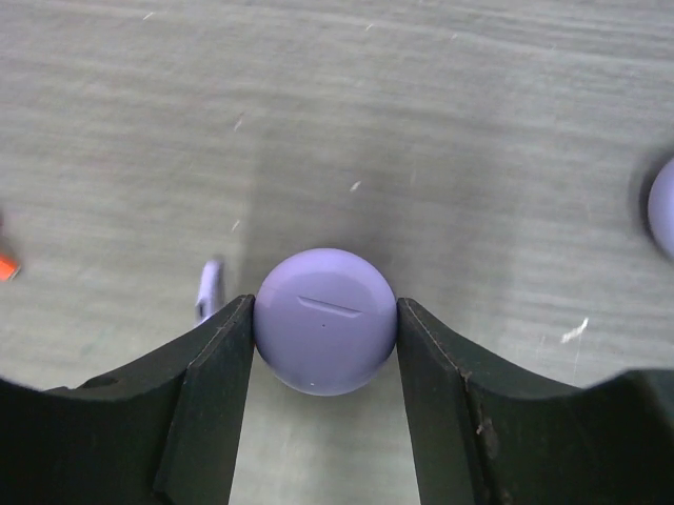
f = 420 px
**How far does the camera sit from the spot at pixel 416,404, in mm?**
~113 mm

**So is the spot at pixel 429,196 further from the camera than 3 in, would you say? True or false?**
true

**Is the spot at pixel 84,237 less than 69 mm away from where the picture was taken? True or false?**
false

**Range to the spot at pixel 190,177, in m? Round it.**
~0.17 m

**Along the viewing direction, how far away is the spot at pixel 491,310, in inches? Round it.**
~6 in

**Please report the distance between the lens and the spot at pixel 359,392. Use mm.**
~162 mm

